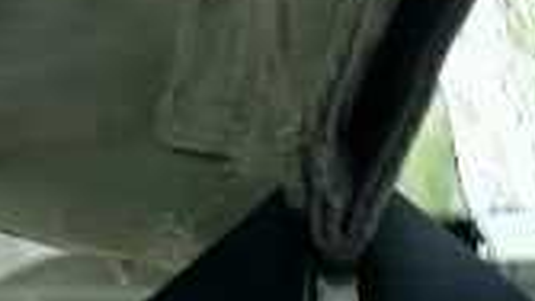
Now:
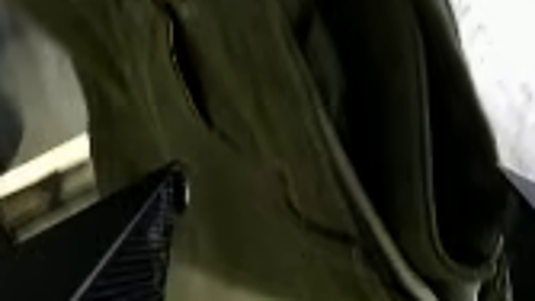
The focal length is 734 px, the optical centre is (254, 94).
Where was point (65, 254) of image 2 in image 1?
on the gripper
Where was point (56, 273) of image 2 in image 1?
on the gripper
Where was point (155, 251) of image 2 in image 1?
on the gripper
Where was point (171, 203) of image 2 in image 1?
on the gripper
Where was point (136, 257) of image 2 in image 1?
on the gripper
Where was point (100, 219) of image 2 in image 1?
on the gripper
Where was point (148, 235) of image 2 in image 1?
on the gripper
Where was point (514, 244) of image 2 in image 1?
on the gripper
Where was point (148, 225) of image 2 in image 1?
on the gripper
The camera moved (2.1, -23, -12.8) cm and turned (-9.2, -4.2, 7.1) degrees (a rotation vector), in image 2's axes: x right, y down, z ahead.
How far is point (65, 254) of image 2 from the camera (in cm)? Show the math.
Same point in image 1: it moves with the camera, so can't triangulate
Estimated depth ≈ 11.8 cm
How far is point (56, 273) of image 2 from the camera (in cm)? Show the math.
Same point in image 1: it moves with the camera, so can't triangulate
Estimated depth ≈ 11.1 cm
